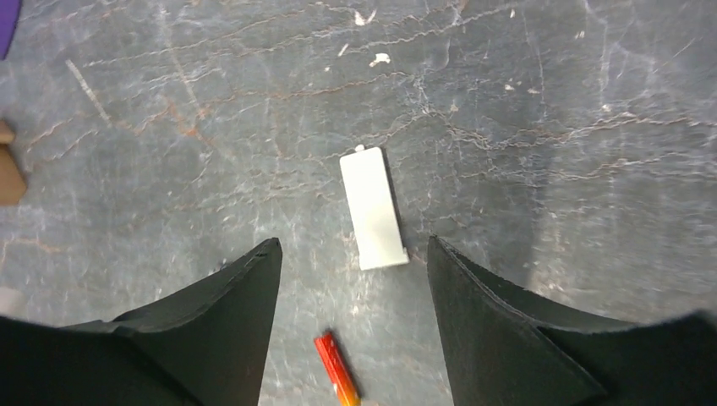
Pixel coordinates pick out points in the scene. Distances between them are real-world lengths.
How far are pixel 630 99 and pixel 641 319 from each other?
0.093 meters

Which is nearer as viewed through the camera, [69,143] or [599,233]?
[599,233]

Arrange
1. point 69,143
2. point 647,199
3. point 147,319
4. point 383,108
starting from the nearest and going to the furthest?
point 147,319
point 647,199
point 383,108
point 69,143

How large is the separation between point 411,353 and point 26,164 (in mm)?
348

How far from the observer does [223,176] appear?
9.07 inches

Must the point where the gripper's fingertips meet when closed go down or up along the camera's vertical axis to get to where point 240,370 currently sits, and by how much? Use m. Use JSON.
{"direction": "down", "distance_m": 0.027}

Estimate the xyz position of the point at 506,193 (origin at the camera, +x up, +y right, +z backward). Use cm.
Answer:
(0.5, 7.0, -17.1)

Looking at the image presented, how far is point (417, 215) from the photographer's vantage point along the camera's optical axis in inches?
7.35

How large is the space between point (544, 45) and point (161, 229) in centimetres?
25.3

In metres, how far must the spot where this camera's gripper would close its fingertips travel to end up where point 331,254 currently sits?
0.059

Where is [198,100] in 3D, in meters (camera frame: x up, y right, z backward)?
(0.067, -0.102, -0.235)

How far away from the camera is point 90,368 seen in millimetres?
48

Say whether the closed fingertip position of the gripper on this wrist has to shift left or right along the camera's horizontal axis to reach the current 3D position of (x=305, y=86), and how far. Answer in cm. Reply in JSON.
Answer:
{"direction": "left", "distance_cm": 2.7}

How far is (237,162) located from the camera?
22.6 cm

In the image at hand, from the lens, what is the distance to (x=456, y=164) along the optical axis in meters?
0.178

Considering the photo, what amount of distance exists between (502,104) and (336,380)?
0.542 ft

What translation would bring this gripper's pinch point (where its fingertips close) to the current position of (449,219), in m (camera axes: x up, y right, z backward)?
(0.009, 0.047, -0.032)

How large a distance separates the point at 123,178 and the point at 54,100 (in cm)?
9.9

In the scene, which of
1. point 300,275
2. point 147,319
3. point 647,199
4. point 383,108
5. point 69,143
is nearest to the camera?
point 147,319

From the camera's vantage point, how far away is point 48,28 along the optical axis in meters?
0.286

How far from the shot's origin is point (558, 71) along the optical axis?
16.0cm

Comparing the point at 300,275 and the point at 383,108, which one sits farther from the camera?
the point at 300,275

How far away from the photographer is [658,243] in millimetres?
150

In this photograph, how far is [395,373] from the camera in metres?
0.196

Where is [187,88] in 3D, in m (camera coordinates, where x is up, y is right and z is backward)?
(0.075, -0.111, -0.238)

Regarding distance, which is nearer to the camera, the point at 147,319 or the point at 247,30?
the point at 147,319
